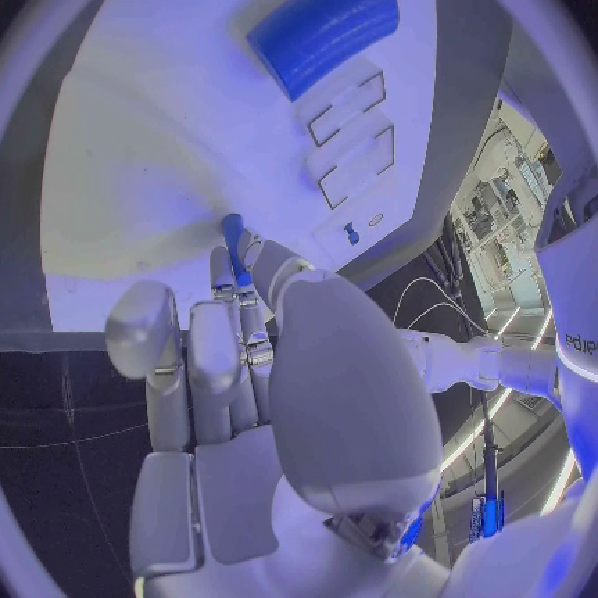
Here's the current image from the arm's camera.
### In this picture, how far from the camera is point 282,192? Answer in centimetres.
14.6

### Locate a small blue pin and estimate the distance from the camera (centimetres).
233,242, 12.4 cm

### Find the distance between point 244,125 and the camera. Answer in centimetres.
8.9

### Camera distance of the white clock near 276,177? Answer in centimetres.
not in frame

